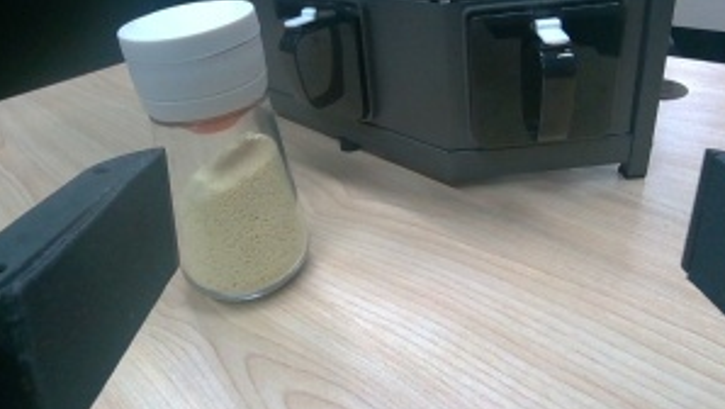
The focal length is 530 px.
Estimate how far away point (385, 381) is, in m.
0.224
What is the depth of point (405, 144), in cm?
36.6
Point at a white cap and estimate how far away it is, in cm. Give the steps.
Location: (190, 45)
Endpoints: (132, 77), (260, 45)
Size in the image = √((260 − 132)² + (77 − 45)²) = 132 px
Real size ≈ 5.5 cm
Distance = focal length × real size / size in the image = 530 × 5.5 / 132 = 22.1 cm
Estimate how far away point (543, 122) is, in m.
0.285
